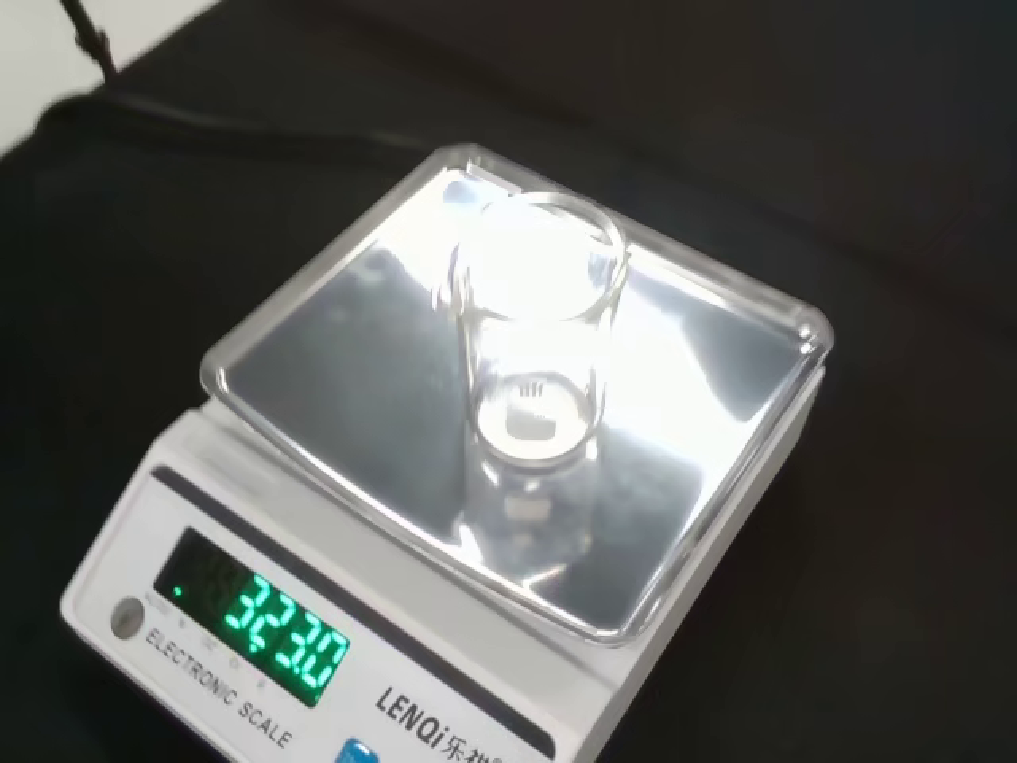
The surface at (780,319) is 75 mm above the work surface.
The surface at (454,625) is 59 mm above the work surface.
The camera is 370 mm above the work surface.
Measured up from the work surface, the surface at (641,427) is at 73 mm.
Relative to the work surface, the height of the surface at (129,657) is 31 mm.
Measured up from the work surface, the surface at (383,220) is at 74 mm.
